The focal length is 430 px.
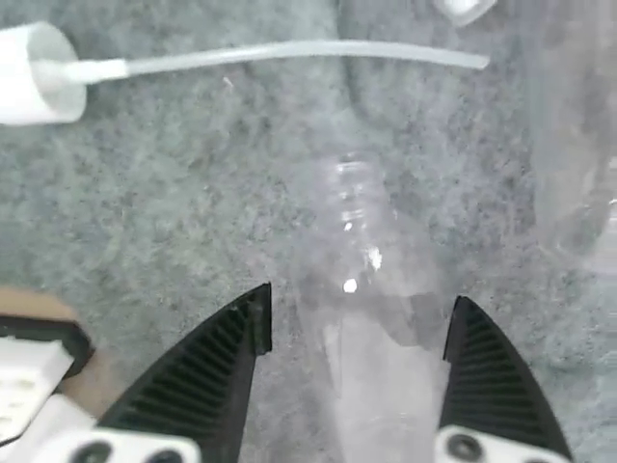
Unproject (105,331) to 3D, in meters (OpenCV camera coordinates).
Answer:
(-0.075, 0.035, 0.155)

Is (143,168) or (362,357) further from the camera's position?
(362,357)

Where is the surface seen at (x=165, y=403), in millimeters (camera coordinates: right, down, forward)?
(-31, 34, 88)

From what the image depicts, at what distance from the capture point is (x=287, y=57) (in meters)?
0.120

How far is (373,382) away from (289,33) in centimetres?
12.5

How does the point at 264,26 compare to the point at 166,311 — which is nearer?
the point at 264,26

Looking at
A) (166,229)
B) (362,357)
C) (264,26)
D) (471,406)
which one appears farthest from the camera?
(362,357)

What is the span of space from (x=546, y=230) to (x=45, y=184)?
0.526 feet

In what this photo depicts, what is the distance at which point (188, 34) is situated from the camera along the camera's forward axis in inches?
4.61

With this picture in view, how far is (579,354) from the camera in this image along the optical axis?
0.168m

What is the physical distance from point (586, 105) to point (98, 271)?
162 mm

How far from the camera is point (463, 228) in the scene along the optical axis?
145mm

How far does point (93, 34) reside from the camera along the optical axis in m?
0.116

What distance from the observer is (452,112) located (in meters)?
0.129

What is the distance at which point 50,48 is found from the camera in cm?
10.7

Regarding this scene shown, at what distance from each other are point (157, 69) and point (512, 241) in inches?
4.85

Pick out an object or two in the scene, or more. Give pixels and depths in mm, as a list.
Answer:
- uncapped bottle [355,217]: 141 mm

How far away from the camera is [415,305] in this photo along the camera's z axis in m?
0.156
